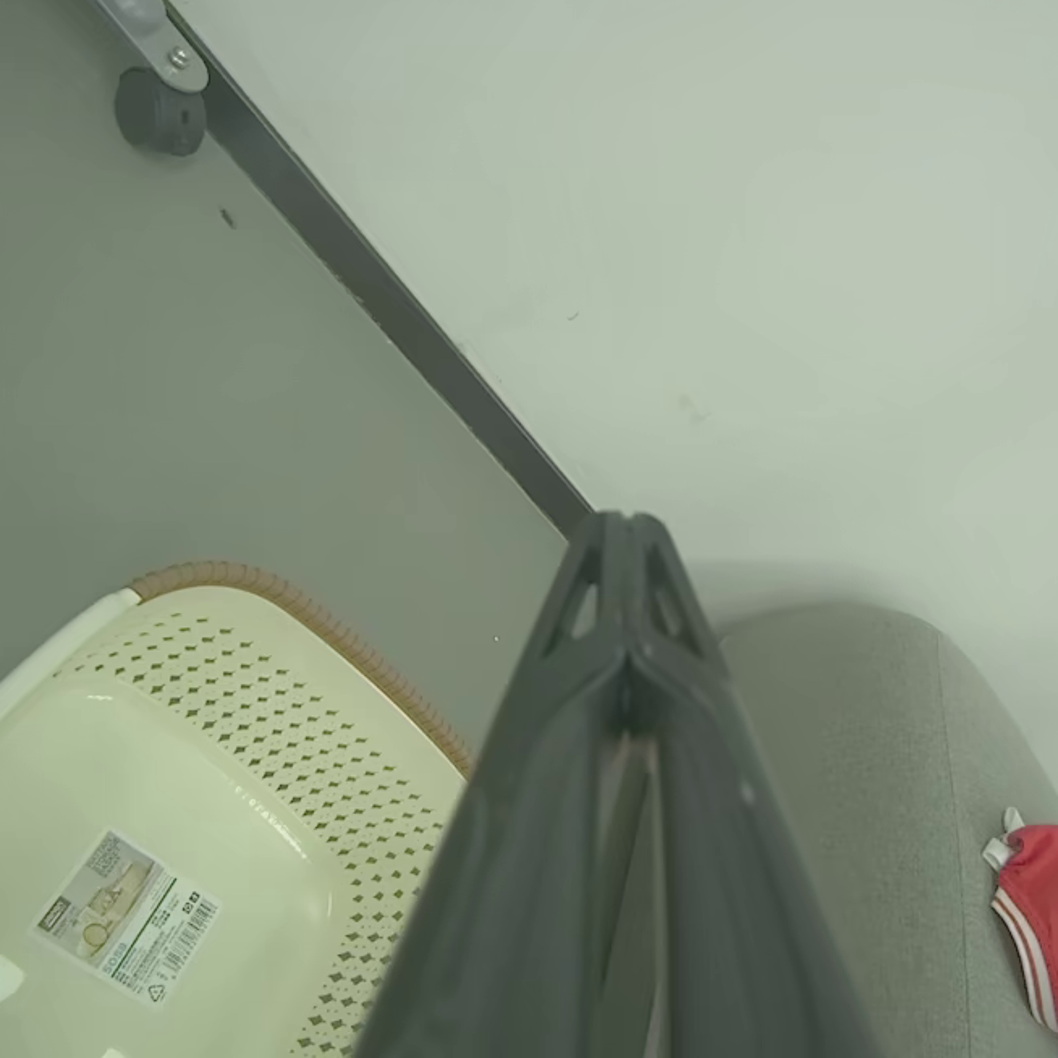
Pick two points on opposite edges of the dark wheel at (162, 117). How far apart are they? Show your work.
Physical span ≈ 6.9 cm
Edge pixels: (115, 94), (203, 138)
Span in pixels = √((203 - 115)² + (138 - 94)²) = 98 px
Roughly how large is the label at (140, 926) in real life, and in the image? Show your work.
Physical span ≈ 8.3 cm
Edge pixels: (69, 878), (190, 959)
Span in pixels = √((190 - 69)² + (959 - 878)²) = 146 px
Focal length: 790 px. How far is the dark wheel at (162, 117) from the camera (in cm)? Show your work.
Distance = focal length × physical span / span in pixels = 790 × 6.9 / 98 = 55.6 cm
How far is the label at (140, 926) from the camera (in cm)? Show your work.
Distance = focal length × physical span / span in pixels = 790 × 8.3 / 146 = 44.9 cm
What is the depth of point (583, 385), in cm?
72.5
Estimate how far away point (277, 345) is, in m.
0.63
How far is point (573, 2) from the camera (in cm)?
52.8
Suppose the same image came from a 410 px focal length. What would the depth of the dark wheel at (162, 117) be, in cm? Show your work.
Distance = focal length × physical span / span in pixels = 410 × 6.9 / 98 = 28.9 cm
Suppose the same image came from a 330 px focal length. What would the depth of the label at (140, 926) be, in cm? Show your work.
Distance = focal length × physical span / span in pixels = 330 × 8.3 / 146 = 18.8 cm
